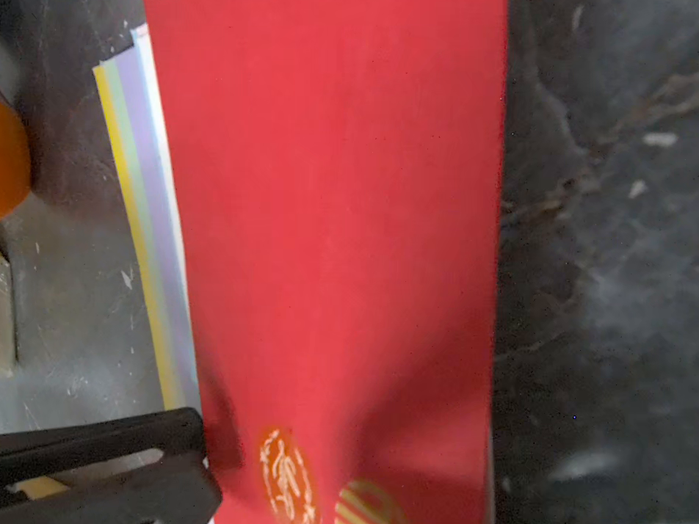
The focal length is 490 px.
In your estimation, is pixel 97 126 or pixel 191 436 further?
pixel 97 126

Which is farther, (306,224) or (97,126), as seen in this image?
(97,126)

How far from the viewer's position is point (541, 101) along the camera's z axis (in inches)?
3.15

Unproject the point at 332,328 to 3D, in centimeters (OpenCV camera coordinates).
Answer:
(-0.3, 1.4, 11.2)

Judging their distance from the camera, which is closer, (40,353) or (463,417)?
(463,417)

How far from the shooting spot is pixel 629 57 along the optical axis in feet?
0.228

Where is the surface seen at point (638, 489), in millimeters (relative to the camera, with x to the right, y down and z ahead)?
(49, 36, 77)

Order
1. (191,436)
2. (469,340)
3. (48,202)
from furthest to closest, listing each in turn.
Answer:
(48,202)
(191,436)
(469,340)

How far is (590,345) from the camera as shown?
0.080 metres

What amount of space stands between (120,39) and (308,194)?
0.371 feet

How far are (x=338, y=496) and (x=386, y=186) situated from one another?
70 millimetres

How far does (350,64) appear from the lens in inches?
3.89

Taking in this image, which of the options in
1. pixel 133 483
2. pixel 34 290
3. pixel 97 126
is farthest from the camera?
pixel 34 290

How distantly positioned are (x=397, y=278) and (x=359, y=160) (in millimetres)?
23

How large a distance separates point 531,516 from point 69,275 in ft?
0.807

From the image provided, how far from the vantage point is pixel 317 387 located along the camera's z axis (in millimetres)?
119

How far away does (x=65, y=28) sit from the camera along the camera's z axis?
213 mm

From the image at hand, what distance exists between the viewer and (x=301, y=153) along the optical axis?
11.3 centimetres

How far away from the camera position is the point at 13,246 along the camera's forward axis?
0.328 m

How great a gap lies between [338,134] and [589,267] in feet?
0.180

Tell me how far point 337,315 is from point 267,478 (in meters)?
0.061

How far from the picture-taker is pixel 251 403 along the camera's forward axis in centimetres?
14.5

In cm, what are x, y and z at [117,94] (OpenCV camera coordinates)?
(-8.0, -5.5, 18.9)
